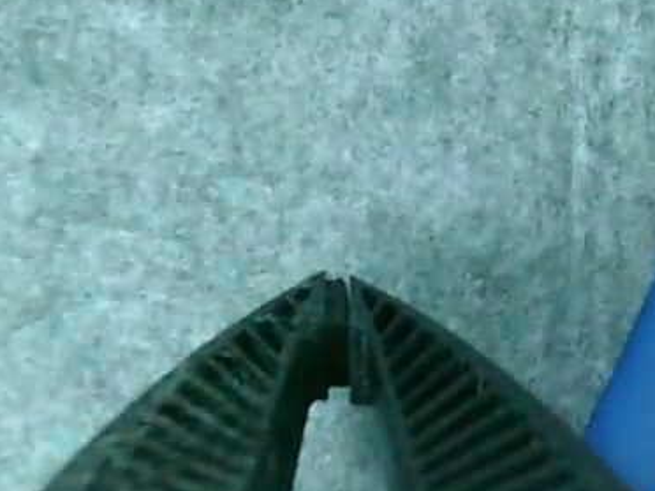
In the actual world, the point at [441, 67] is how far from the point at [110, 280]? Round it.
Around 7 centimeters

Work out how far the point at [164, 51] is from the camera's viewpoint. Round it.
Around 14 centimeters

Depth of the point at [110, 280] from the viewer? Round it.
Around 14 centimeters

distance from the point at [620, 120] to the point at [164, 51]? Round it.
Around 8 centimeters

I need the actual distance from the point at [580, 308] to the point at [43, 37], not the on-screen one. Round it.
Around 10 centimeters

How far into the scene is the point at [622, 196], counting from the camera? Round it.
Around 13 centimeters

